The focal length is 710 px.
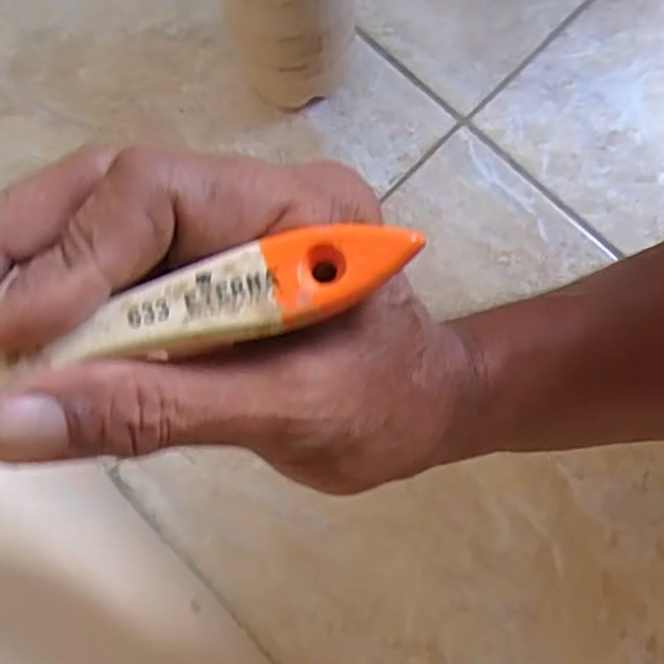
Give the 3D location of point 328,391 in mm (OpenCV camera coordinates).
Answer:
(0, 14, 169)

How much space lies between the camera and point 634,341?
9.24 inches

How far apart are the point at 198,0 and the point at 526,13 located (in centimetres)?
24.0

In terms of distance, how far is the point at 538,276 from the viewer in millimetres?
481

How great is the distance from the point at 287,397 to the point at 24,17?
0.490 meters

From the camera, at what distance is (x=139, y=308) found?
0.161 meters

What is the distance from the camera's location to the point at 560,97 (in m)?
0.504

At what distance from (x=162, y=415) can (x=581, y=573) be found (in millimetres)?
363

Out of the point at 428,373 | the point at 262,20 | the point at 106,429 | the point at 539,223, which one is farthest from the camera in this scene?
the point at 539,223

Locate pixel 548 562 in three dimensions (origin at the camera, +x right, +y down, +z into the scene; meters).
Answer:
(0.136, 0.145, 0.439)

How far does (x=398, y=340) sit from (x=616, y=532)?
323mm

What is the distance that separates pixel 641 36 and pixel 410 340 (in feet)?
1.447

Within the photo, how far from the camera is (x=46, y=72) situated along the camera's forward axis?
0.531 meters

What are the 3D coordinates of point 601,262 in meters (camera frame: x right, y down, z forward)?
(0.185, -0.048, 0.478)

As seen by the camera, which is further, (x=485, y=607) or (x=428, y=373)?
(x=485, y=607)

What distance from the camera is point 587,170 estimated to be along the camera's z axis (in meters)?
0.490

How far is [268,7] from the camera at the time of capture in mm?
399

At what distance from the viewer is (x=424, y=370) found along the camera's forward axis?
0.192 m

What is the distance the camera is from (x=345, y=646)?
1.430ft

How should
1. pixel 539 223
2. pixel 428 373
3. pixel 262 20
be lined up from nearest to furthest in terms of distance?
pixel 428 373 → pixel 262 20 → pixel 539 223

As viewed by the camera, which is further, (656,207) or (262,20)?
(656,207)

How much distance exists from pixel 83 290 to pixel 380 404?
2.98 inches

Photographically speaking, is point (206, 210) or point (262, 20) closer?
point (206, 210)
